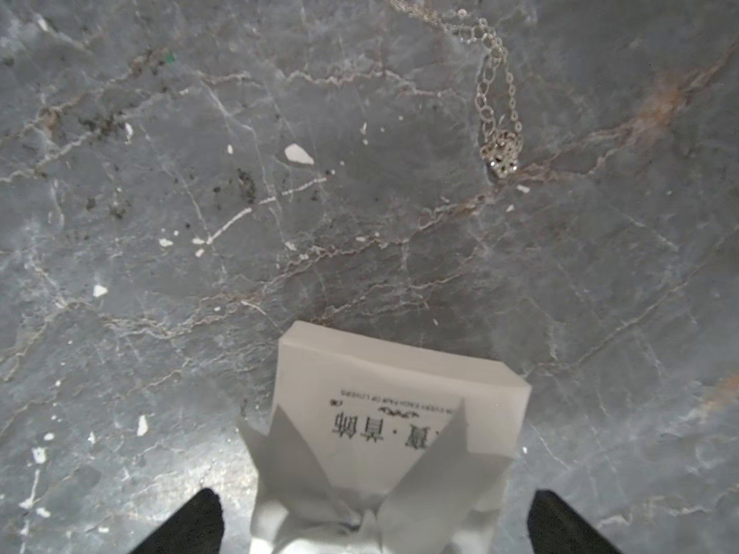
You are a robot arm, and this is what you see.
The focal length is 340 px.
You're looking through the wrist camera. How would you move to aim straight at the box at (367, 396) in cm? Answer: 0.9 left; 2.5 up
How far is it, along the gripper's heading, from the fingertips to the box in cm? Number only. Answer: 1.4
